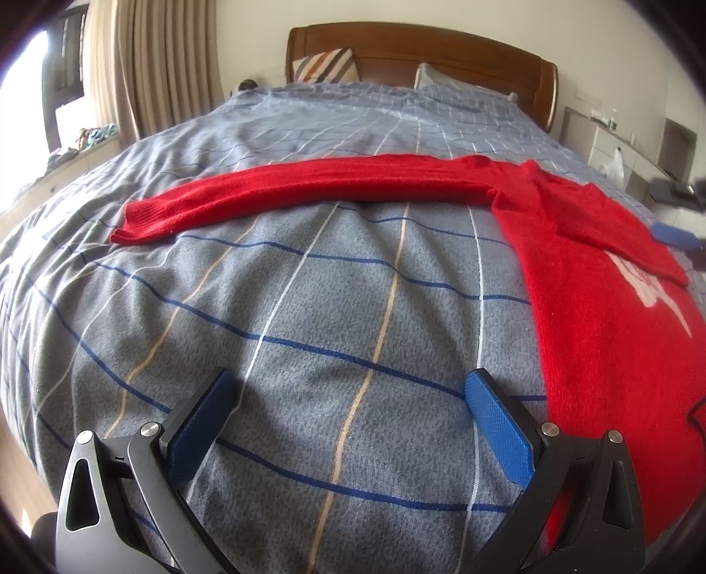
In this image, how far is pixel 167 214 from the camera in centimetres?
17.5

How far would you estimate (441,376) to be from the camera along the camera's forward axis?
0.306 feet

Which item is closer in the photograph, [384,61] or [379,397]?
[379,397]

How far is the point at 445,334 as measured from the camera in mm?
106

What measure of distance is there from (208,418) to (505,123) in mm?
1269

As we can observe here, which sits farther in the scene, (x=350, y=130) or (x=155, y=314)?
(x=350, y=130)

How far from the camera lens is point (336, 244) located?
147 millimetres

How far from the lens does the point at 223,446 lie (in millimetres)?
75

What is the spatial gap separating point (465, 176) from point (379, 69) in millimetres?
1620

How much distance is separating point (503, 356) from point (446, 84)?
163.3 centimetres

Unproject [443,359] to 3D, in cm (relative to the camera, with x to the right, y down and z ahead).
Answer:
(3.6, 2.6, 9.8)

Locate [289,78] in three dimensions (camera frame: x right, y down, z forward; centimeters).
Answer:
(-39.4, -141.3, 136.3)

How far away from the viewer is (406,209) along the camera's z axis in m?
0.182

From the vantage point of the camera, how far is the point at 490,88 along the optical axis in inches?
44.89

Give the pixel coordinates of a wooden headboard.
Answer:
(419, 44)

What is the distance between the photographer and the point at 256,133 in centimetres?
37.0

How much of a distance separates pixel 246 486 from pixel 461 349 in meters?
0.094

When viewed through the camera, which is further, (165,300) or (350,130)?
(350,130)
